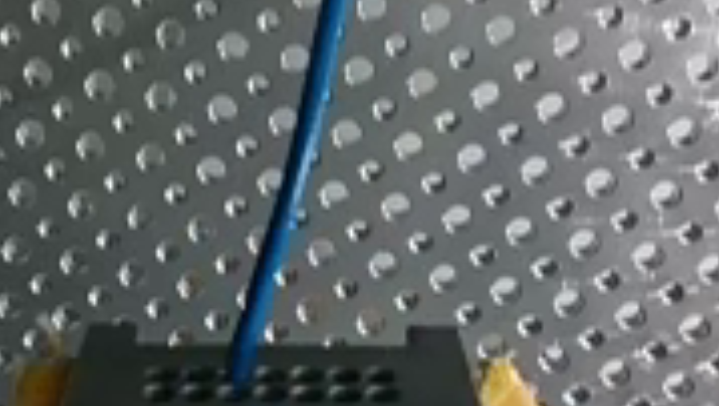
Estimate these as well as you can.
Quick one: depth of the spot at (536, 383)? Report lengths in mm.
403 mm
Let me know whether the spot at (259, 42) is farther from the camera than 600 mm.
No
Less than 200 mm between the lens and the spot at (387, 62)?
No
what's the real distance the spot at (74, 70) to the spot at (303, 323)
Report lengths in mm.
110 mm
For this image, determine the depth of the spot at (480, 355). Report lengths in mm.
400 mm
